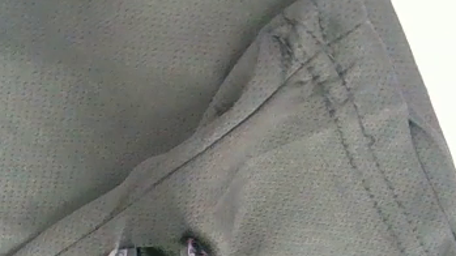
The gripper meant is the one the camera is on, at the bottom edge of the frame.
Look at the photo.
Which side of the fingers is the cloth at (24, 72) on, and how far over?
left 3.5 cm
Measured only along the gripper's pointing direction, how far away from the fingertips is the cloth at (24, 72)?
approximately 2.7 cm
